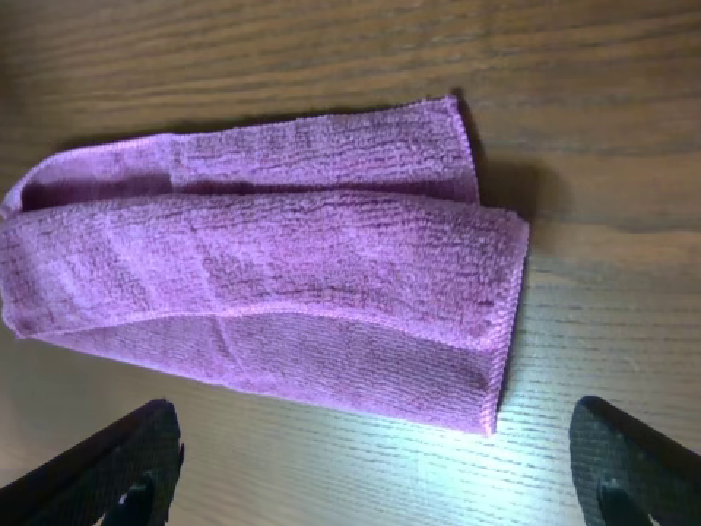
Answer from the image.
> Given the point at (113, 28) and the point at (465, 385), return the one closer to the camera.
point at (465, 385)
> Given the point at (663, 184) and the point at (384, 424), return the one closer to the camera.
point at (663, 184)
> Given the point at (13, 373) and the point at (462, 240), return the one closer to the camera.
point at (462, 240)
> How much distance separates the camera from the point at (621, 370)? Measure in m. Just the number.
0.173
> Let me check the distance from the point at (462, 240) to the point at (384, 424). Measure in m. Just the number.
0.113
> In three-dimensional space, how far apart are the point at (663, 184) and the point at (113, 28)? Measure in m. Just the number.
0.255
